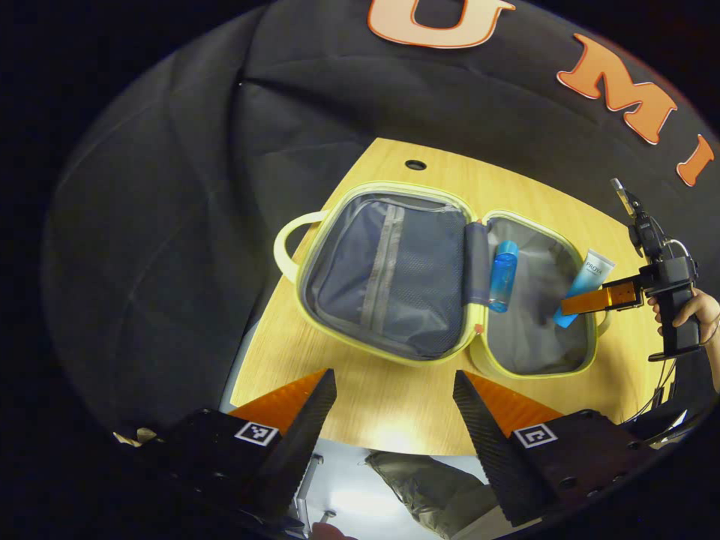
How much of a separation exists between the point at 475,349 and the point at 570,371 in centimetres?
16.8

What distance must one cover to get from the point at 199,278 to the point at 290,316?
1.596 ft

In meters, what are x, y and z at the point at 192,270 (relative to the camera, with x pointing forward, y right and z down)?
(0.570, -0.487, -0.002)

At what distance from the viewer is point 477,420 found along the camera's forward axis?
0.274 feet

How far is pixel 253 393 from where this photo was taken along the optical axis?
25.3 cm

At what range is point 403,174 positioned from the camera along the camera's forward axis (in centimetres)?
54.6

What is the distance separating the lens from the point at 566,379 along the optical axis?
0.241 metres

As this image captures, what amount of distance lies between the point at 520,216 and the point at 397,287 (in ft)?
0.965

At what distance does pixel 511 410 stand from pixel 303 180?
2.736 ft

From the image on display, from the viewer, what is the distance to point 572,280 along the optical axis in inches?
12.45

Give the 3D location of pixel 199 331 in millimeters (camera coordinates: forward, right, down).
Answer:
(655, -553, 223)

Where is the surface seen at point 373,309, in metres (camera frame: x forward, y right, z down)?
(0.302, 0.016, 0.057)

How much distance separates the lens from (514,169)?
1.866ft

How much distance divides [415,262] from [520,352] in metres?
0.227

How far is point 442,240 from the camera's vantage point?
0.365 m

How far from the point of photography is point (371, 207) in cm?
40.7

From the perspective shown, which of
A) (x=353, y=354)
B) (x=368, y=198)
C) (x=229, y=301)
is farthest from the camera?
(x=229, y=301)

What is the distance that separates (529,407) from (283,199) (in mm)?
875

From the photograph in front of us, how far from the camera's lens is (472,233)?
338 millimetres

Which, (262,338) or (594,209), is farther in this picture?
(594,209)

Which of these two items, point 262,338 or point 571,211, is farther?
point 571,211

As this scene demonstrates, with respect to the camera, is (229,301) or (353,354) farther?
(229,301)

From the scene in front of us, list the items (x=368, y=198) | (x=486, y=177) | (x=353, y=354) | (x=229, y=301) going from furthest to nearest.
(x=229, y=301) > (x=486, y=177) > (x=368, y=198) > (x=353, y=354)
